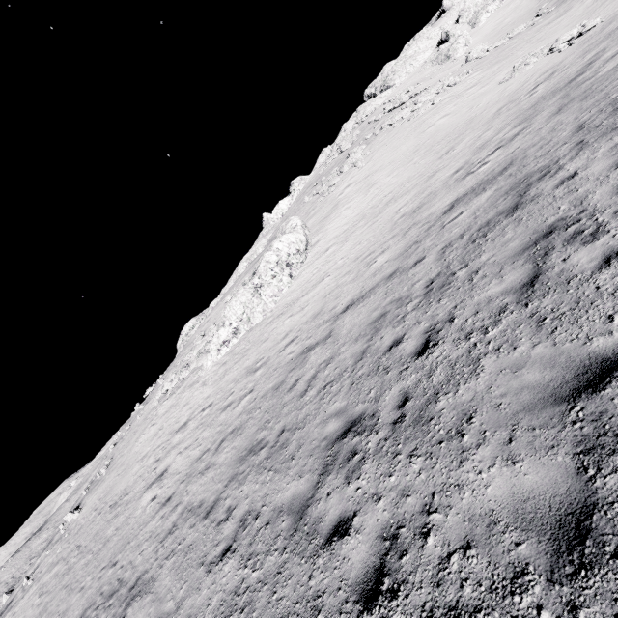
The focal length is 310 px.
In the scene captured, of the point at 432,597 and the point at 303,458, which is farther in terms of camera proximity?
the point at 303,458

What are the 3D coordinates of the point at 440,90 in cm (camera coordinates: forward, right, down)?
(3033, 1294, -2147)

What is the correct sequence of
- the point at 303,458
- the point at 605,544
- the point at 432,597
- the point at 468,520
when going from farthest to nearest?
the point at 303,458, the point at 468,520, the point at 432,597, the point at 605,544

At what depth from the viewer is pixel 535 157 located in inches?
400

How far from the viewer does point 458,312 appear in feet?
21.6

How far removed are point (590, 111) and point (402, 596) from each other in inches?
555

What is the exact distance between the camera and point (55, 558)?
16688 mm

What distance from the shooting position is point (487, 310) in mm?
5934

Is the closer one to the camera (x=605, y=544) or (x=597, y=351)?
(x=605, y=544)

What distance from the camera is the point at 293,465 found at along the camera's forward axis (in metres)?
6.85

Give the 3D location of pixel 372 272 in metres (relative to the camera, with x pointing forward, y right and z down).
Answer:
(13.08, 2.68, -1.53)

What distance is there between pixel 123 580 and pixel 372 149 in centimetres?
3487

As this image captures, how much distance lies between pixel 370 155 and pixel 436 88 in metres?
10.7

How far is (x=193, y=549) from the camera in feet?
24.5

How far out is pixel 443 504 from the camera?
12.2ft

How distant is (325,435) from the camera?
6758 mm

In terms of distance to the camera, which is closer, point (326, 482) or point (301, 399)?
point (326, 482)

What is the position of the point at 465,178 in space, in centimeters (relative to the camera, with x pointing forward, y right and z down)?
(1377, 699, -583)

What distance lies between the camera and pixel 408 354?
673 cm

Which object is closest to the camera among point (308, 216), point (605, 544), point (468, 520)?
point (605, 544)

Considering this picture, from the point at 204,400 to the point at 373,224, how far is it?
14.0 meters

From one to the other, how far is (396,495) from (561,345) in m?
3.05

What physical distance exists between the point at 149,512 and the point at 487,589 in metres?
12.9
